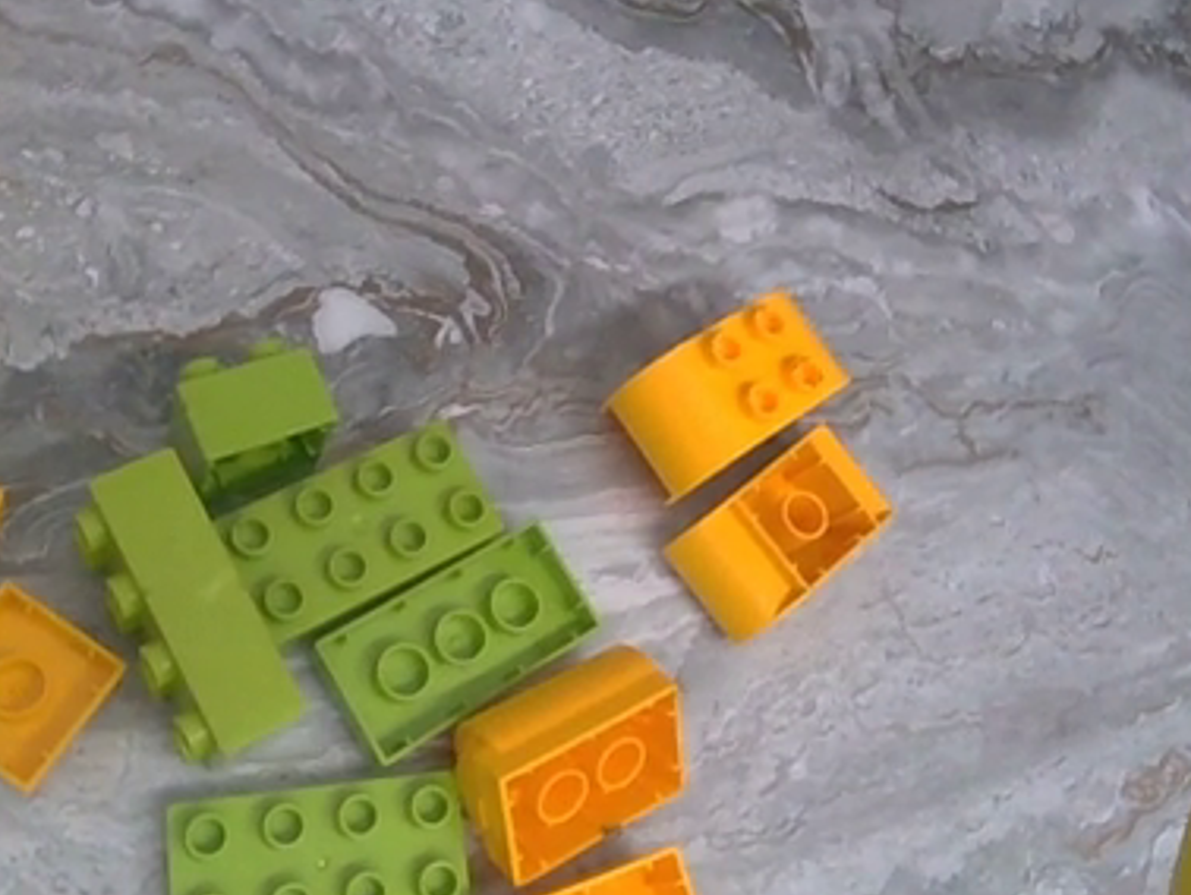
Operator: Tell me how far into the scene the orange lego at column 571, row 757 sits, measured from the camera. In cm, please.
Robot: Somewhere near 27.1 centimetres.
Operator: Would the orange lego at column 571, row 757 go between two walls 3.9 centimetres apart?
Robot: no
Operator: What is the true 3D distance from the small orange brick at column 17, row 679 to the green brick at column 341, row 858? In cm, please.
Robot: Roughly 7.9 centimetres in a straight line.
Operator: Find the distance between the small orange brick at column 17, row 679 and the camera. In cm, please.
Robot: Looks like 25.9 centimetres.
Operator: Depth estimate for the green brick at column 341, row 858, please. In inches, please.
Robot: Roughly 10.4 inches from the viewpoint.
